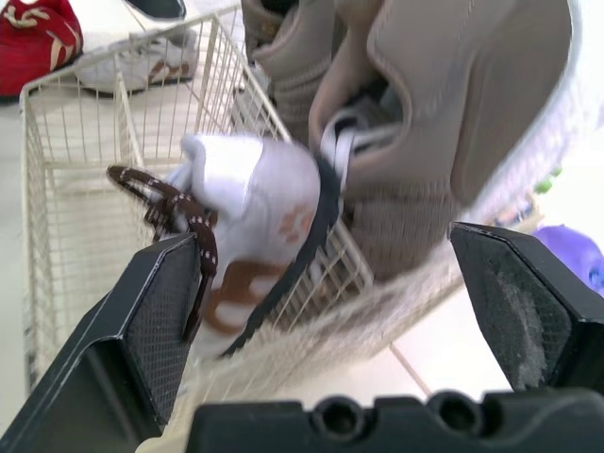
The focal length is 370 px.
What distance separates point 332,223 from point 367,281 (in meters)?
0.030

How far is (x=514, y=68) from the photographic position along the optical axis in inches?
4.29

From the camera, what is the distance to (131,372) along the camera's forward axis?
0.062m

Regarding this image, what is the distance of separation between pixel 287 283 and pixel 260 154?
5.6cm

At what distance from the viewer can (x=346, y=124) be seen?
0.155 metres

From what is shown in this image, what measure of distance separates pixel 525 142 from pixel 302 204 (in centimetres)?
8.2

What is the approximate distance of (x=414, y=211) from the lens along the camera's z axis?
5.97 inches

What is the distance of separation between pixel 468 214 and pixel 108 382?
13.9 centimetres

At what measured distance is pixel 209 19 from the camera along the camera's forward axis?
0.917 feet

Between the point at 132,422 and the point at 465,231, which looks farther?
the point at 465,231

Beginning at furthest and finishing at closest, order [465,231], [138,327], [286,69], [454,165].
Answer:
[286,69] > [454,165] > [465,231] > [138,327]

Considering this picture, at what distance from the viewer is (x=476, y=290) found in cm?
9.0

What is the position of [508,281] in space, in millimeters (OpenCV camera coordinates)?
(44, 12, 75)

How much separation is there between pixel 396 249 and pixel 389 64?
8.4cm

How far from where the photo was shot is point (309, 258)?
0.504 ft

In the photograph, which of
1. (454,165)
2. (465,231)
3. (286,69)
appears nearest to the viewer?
(465,231)

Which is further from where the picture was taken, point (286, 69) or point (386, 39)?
point (286, 69)

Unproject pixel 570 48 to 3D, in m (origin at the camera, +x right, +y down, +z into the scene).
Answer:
(0.082, -0.052, 0.108)

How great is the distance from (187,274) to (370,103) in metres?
0.104

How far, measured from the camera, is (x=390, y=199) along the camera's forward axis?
15.4cm

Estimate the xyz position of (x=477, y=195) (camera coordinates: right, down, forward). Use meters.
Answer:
(0.070, -0.011, 0.143)

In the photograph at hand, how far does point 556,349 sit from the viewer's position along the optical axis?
0.062 meters

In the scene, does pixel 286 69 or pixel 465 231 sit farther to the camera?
pixel 286 69
